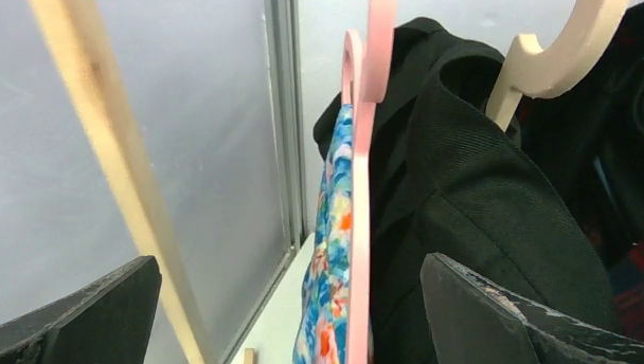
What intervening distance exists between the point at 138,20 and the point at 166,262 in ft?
0.725

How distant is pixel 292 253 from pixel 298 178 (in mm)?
146

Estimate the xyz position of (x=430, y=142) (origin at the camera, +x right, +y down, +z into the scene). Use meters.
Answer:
(0.044, -0.016, 0.190)

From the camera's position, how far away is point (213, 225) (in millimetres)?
552

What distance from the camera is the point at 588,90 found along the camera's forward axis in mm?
301

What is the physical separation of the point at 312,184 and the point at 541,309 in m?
0.637

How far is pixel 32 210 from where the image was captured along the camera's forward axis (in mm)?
313

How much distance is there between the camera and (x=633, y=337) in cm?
19.2

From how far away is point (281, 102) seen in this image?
0.620 metres

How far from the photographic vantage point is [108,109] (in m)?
0.181

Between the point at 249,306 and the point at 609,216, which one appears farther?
the point at 249,306

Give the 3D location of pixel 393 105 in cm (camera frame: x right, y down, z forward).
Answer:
(4.9, -5.3, 32.6)

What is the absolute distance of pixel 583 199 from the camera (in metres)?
0.320

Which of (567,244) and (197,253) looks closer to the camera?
(567,244)

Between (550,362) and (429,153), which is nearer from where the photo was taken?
(550,362)

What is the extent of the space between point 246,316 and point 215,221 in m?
0.194

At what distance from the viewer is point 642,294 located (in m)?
0.196
